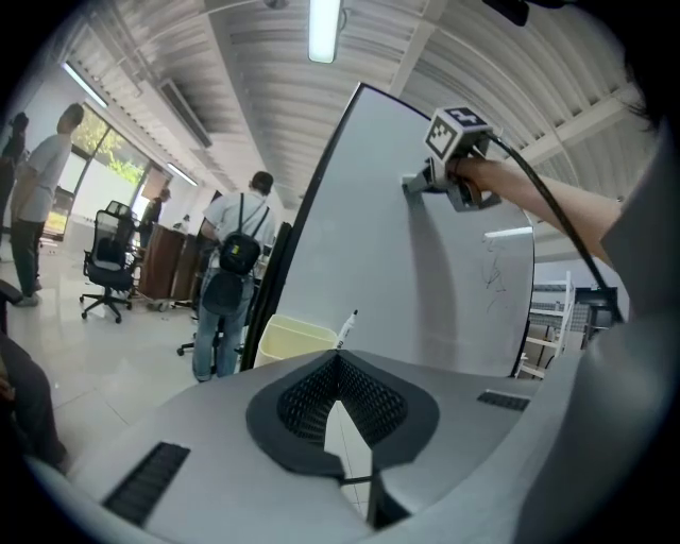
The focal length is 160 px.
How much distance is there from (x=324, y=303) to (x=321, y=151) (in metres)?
2.748

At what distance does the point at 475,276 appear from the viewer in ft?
1.348

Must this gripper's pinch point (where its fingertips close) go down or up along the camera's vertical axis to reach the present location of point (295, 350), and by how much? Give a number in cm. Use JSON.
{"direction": "down", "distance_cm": 7.6}

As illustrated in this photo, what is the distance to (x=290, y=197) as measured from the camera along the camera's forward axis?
365.7 cm

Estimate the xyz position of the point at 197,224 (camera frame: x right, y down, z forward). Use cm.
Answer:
(-370.0, -121.0, 328.4)

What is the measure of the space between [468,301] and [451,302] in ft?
0.269

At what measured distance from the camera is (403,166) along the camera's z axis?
36.2 centimetres

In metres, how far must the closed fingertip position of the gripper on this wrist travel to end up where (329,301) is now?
0.203

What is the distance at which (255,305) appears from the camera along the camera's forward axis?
27.0 centimetres

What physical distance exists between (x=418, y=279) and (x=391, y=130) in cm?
43.0

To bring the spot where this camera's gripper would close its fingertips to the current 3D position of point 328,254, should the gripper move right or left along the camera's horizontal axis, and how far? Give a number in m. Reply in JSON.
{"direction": "left", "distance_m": 0.029}

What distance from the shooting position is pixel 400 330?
343 mm

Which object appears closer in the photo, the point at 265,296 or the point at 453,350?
the point at 265,296

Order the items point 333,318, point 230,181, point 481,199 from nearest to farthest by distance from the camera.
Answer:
point 481,199, point 333,318, point 230,181

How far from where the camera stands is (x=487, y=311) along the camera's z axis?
42.8 cm

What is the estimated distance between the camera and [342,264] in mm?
319

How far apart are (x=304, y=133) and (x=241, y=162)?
5.766 feet

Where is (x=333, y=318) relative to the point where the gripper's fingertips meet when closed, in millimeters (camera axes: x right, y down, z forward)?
(-20, 40, 201)

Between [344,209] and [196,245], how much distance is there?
248.5 centimetres

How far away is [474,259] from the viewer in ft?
1.351

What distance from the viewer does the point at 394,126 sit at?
1.201 feet

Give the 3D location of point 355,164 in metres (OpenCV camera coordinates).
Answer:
(0.038, -0.250, 0.333)

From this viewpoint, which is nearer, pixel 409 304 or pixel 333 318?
pixel 333 318

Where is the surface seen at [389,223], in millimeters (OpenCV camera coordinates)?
(113, -107, 345)

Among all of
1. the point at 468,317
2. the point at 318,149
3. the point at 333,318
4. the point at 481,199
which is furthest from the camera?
the point at 318,149

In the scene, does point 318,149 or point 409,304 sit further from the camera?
point 318,149

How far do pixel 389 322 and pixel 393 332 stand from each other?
0.027m
